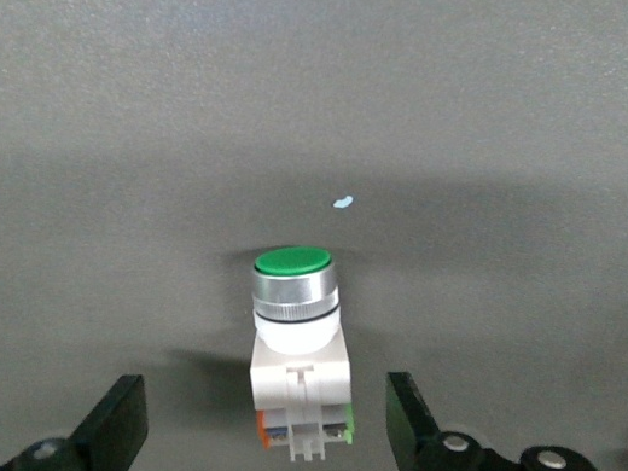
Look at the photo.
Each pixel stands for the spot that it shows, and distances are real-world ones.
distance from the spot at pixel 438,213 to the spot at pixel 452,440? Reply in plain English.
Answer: Going straight from the spot at pixel 438,213 to the spot at pixel 452,440 covers 7.9 centimetres.
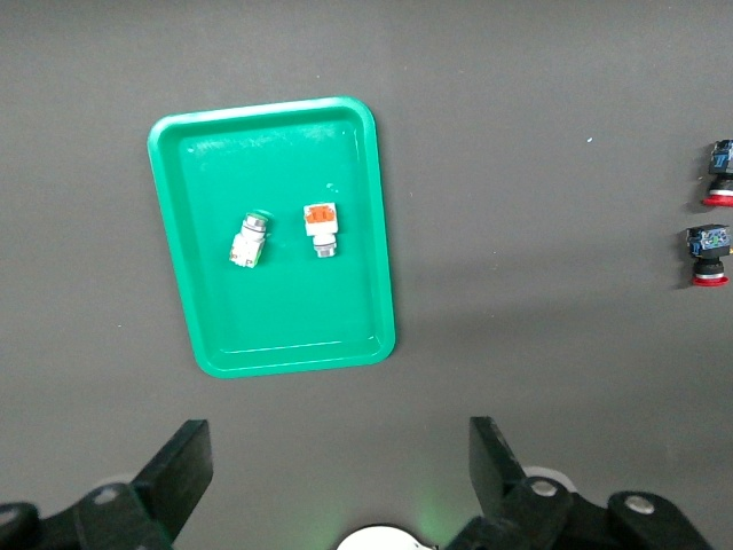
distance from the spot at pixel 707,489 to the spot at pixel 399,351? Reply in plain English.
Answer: Going straight from the spot at pixel 707,489 to the spot at pixel 399,351 covers 53.5 centimetres.
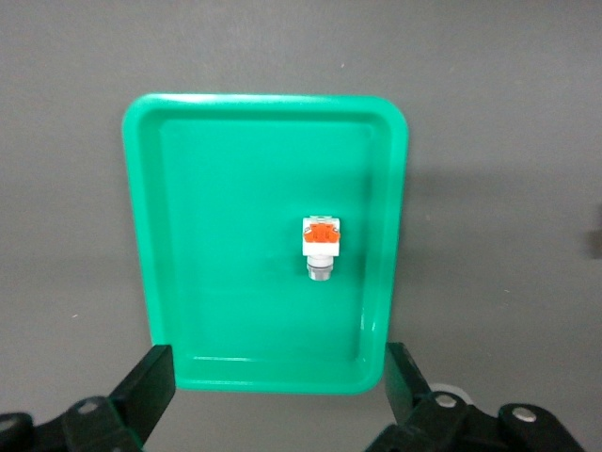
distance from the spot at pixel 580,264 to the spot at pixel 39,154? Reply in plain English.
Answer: Going straight from the spot at pixel 580,264 to the spot at pixel 39,154 covers 59.2 centimetres.
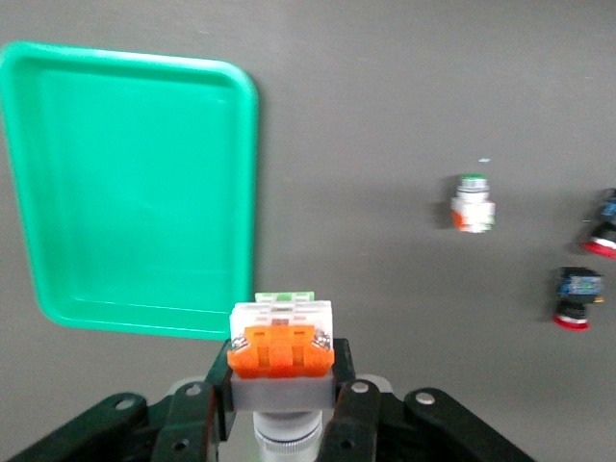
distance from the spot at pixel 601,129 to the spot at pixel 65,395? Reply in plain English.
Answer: Going straight from the spot at pixel 601,129 to the spot at pixel 65,395 covers 79.0 centimetres.
